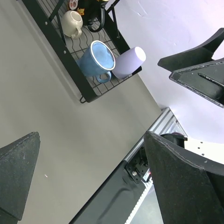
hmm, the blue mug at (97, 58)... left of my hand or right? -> right
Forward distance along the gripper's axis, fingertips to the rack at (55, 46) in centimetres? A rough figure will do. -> 40 centimetres
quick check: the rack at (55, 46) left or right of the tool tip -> left
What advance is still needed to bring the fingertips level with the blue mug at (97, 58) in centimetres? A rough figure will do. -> 36 centimetres
